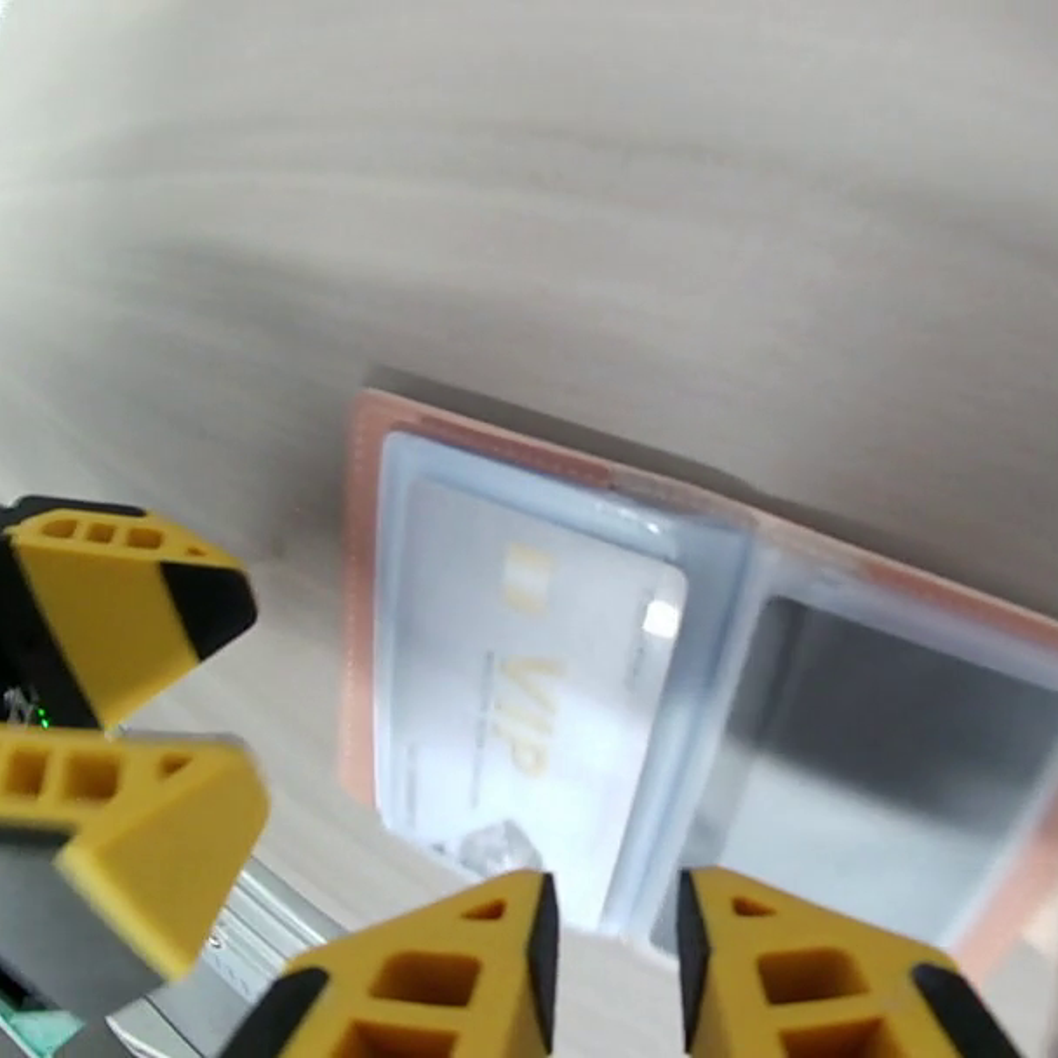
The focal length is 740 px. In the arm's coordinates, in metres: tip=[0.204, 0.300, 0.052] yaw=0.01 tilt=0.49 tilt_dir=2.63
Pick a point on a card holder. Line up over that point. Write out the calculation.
Card holder: pixel (862, 733)
Going straight down, the gripper lands at: (719, 793)
Gap right in the picture ≈ 0.022 m
Gap up in the picture ≈ 0.014 m
Picture right, in the arm's axes = (cos(yaw), sin(yaw)) = (cos(0.01), sin(0.01)) = (1.000, 0.010)
Picture up, in the arm's axes = (-sin(yaw), cos(yaw)) = (-0.010, 1.000)
Move = gap right * picture right + gap up * picture up = 0.022 * (1.000, 0.010) + 0.014 * (-0.010, 1.000) = (0.022, 0.014) m
Target = tip + move = (0.204, 0.300) + (0.022, 0.014) = (0.226, 0.314) m
Distance to move = sqrt(0.022^2 + 0.014^2) = 0.026 m
Lined up to begin with (within 0.02 m)? 0.026 >= 0.02, so no
